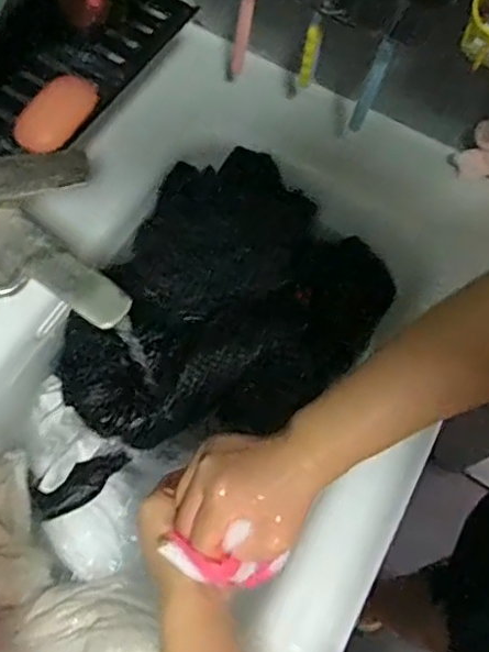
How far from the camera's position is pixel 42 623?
578mm

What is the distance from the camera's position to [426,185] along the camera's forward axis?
73.1 centimetres

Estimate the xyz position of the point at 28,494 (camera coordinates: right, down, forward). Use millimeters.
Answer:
(-205, 156, 620)

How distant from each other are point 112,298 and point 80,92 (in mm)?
197

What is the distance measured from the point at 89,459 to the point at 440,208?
45.9cm

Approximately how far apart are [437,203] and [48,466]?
0.495m

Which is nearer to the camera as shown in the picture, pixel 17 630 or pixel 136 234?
pixel 17 630

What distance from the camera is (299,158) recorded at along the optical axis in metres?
0.738

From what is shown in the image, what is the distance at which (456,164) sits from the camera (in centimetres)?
72.9

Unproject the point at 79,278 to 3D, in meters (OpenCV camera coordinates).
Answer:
(-0.130, -0.038, 0.502)

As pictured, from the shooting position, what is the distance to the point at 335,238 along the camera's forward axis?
752 mm

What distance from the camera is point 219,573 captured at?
17.73 inches

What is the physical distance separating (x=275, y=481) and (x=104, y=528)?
23.3 centimetres

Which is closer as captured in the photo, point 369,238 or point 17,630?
point 17,630

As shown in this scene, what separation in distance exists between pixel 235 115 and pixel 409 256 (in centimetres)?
25.8

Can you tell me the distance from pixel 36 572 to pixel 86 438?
0.401ft

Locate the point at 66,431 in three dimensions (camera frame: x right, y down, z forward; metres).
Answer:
(-0.176, 0.101, 0.642)

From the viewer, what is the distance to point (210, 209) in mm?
742

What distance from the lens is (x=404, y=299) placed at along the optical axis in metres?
0.760

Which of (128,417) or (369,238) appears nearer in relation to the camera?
(128,417)

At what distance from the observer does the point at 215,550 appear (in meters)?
0.445
